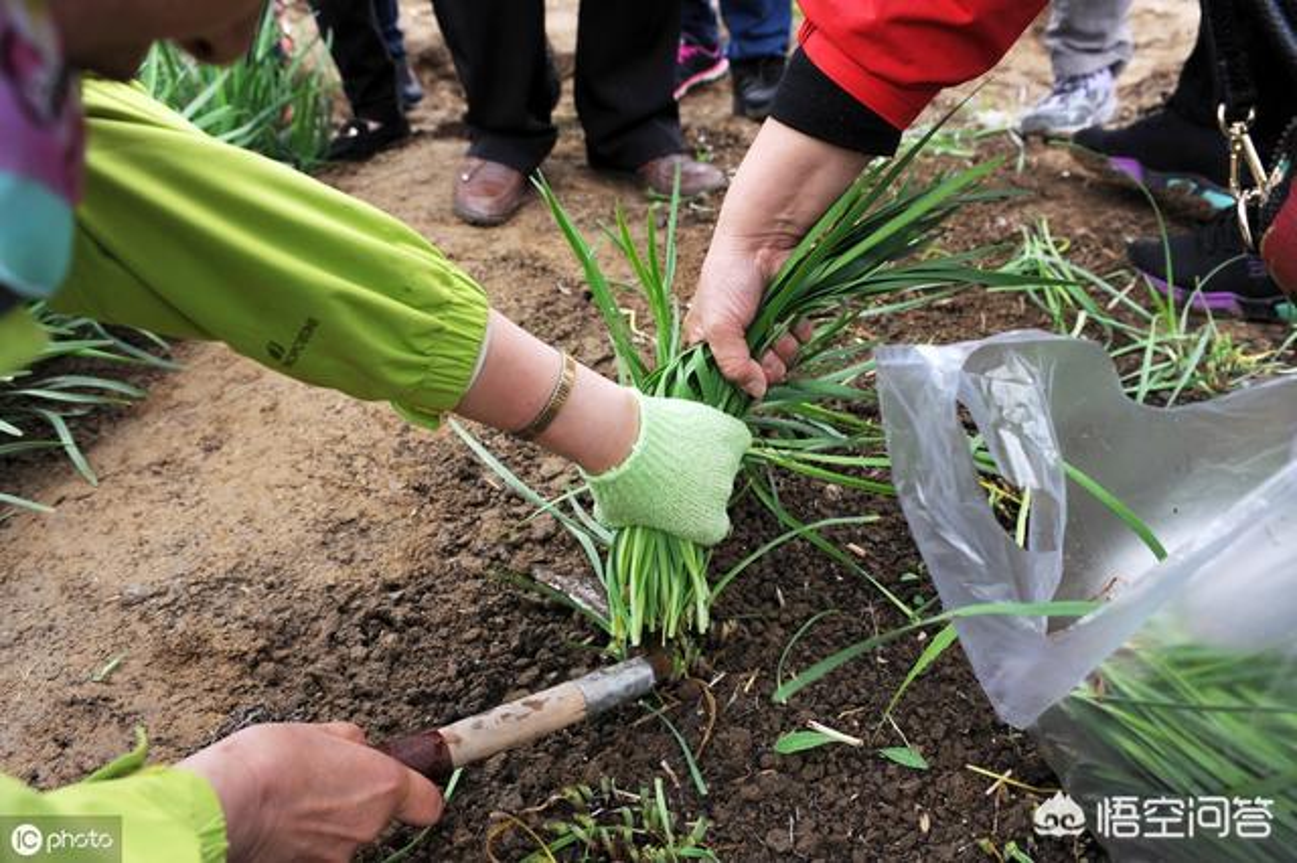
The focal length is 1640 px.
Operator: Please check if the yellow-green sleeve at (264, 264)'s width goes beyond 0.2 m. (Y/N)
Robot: N
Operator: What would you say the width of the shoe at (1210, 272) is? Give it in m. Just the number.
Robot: 0.11
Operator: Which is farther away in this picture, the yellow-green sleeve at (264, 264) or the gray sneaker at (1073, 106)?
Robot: gray sneaker
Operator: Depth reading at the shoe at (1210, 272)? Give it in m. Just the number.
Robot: 1.70
